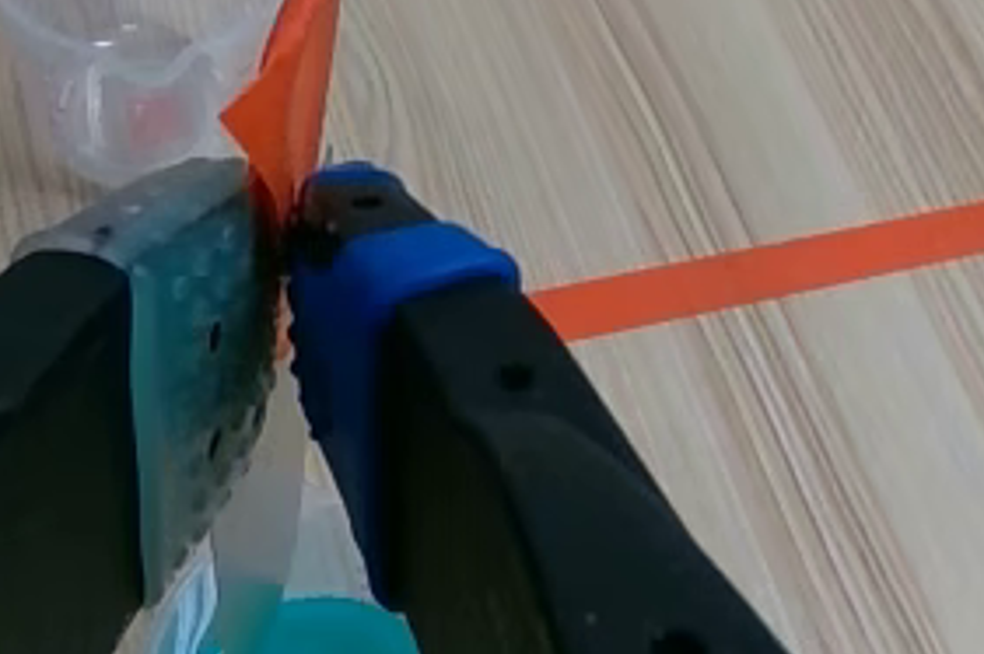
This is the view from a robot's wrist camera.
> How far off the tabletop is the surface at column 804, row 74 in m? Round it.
0.00 m
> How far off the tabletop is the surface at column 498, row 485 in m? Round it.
0.33 m
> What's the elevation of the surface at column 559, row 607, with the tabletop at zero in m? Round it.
0.33 m
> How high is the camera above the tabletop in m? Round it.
0.40 m
